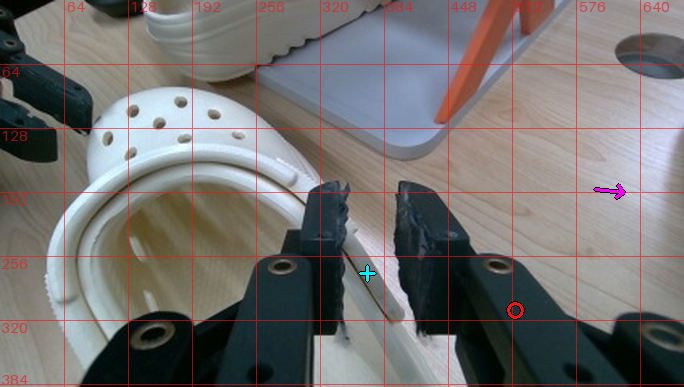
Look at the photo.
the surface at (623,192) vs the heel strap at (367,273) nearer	the heel strap at (367,273)
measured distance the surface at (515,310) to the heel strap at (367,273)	4.8 centimeters
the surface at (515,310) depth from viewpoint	5.9 centimeters
